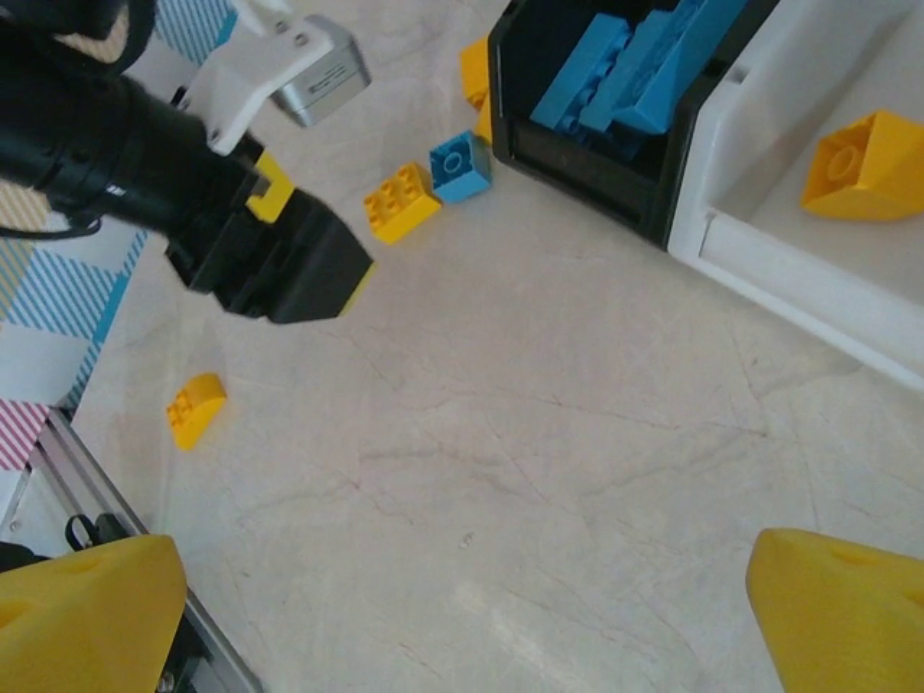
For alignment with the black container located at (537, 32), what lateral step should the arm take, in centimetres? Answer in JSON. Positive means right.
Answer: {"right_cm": 3.8}
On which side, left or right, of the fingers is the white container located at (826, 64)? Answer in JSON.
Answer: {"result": "right"}
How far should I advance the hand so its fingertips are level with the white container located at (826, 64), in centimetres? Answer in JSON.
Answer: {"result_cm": 18.3}
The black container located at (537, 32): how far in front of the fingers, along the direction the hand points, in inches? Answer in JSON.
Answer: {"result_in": 10.0}
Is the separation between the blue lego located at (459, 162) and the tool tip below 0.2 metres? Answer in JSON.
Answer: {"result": false}
